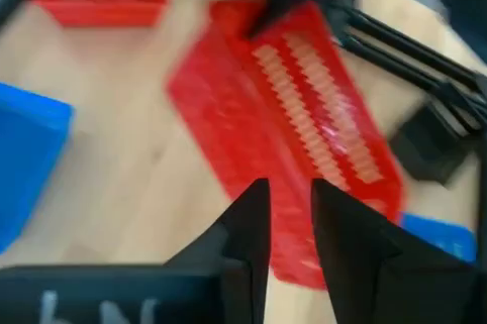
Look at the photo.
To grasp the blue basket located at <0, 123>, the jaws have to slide left.
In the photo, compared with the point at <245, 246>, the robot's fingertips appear higher.
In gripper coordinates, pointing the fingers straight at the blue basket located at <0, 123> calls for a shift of 29.8 cm to the left and 5.2 cm down.
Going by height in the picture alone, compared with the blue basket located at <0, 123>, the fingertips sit lower.
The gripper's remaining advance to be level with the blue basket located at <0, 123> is 24.8 cm.
